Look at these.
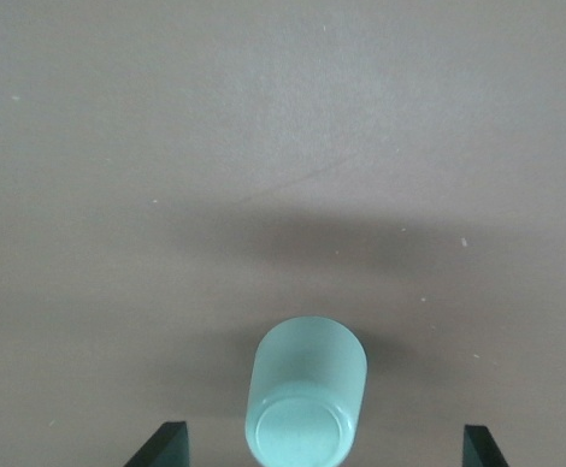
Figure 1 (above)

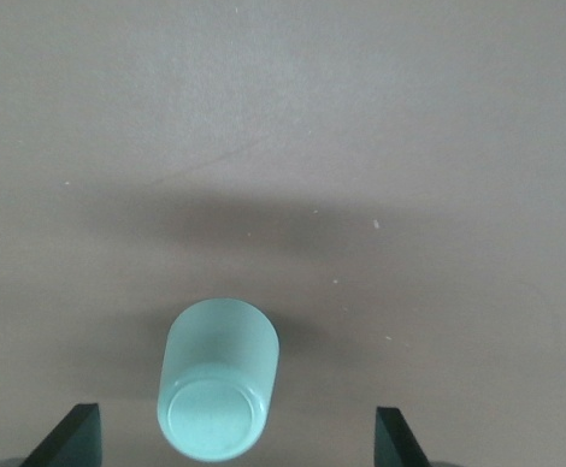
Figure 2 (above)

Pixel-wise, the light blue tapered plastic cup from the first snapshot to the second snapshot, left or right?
left
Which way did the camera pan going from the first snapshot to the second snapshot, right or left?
right
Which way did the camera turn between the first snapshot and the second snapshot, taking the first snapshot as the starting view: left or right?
right
